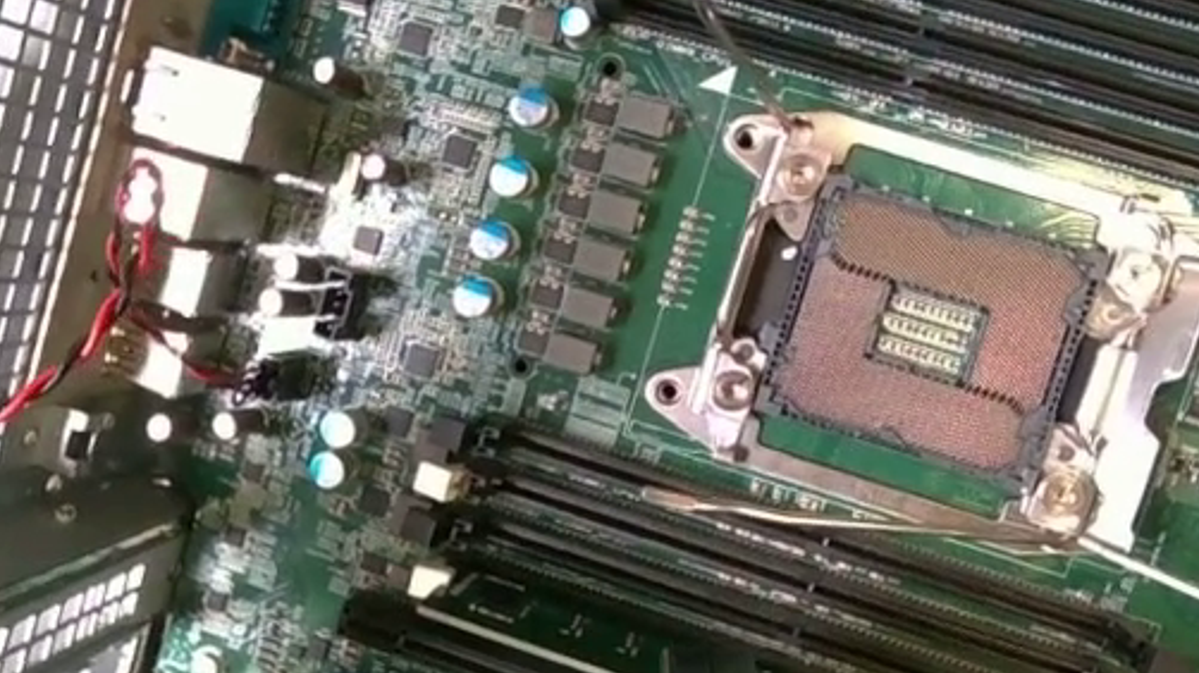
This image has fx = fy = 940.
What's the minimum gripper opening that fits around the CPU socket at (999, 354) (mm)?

84 mm

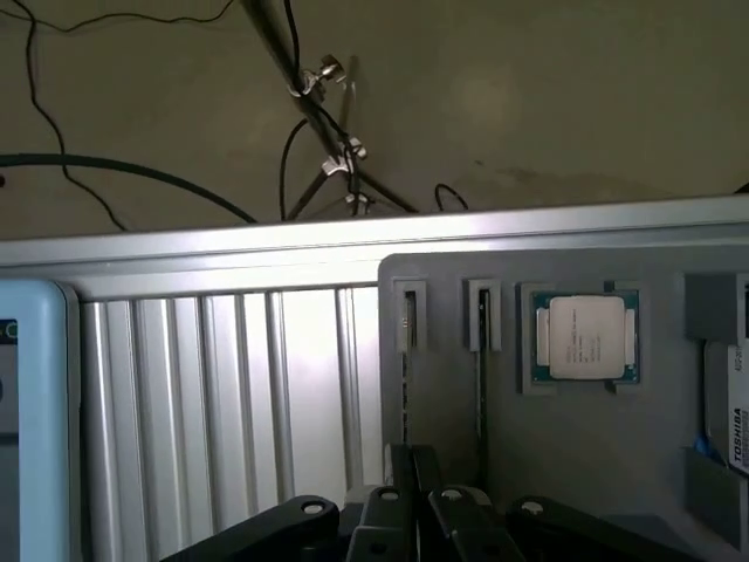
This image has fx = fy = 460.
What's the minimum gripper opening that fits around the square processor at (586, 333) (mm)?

51 mm

